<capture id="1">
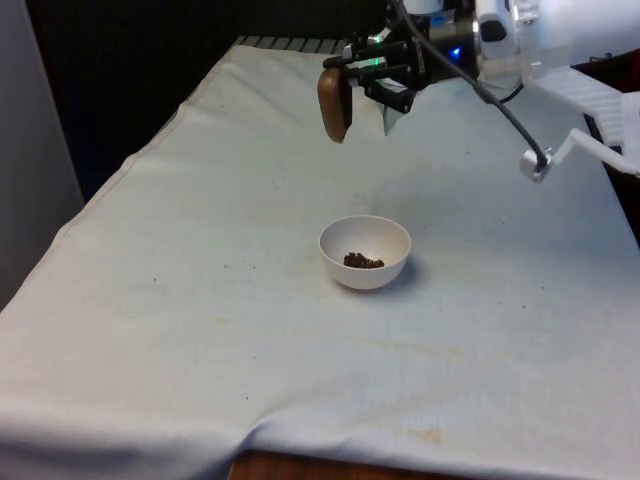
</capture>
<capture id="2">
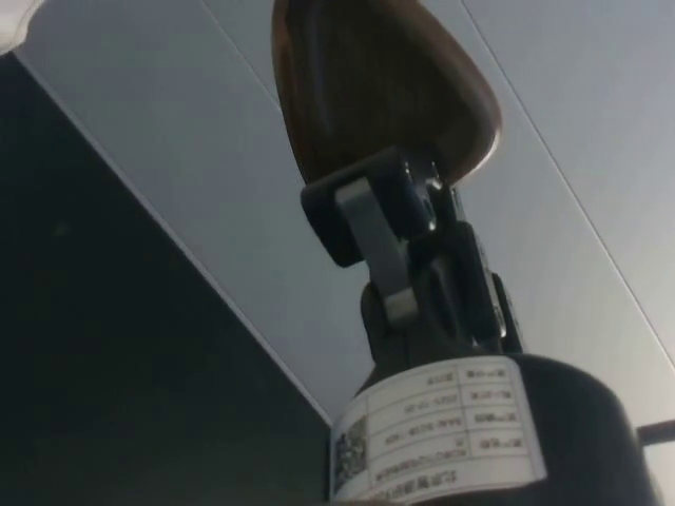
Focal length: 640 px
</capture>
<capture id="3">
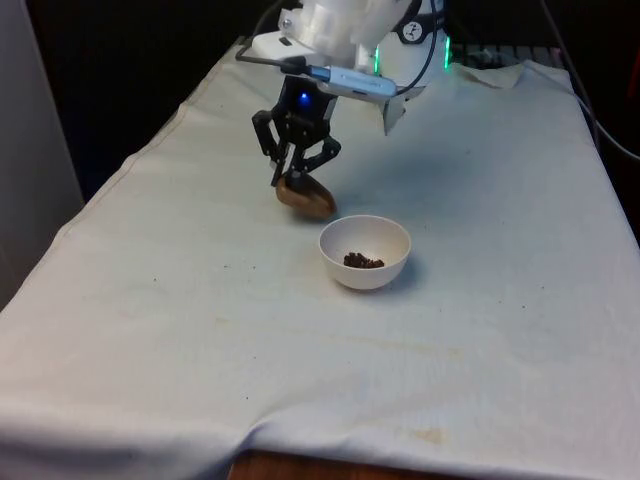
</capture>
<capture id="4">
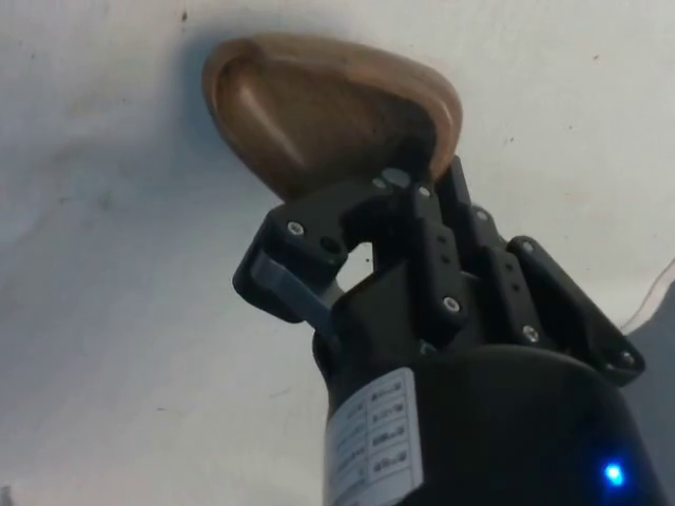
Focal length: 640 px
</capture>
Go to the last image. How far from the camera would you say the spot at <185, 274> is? The spot at <185, 274> sits about 1.1 ft away.
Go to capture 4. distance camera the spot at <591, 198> Around 1.3 ft.
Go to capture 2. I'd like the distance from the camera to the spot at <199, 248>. The spot at <199, 248> sits about 4.5 ft away.
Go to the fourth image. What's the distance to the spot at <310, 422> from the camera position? 1.5 ft, roughly.
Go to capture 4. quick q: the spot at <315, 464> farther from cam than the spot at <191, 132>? yes
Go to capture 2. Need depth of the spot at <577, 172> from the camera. The camera is 4.0 ft from the spot at <577, 172>.
